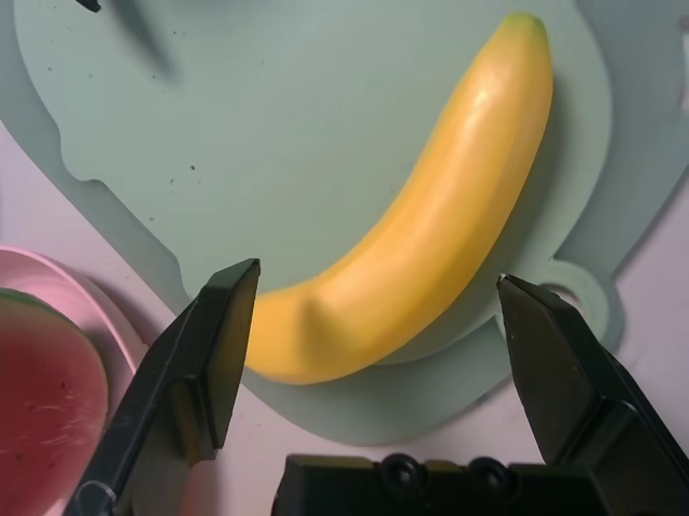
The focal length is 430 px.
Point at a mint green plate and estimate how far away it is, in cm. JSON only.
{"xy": [299, 106], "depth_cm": 17.9}
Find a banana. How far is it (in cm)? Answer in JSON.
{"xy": [321, 328], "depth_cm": 14.9}
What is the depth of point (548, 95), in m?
0.125
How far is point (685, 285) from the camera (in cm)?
13.1
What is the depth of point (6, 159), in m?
0.240
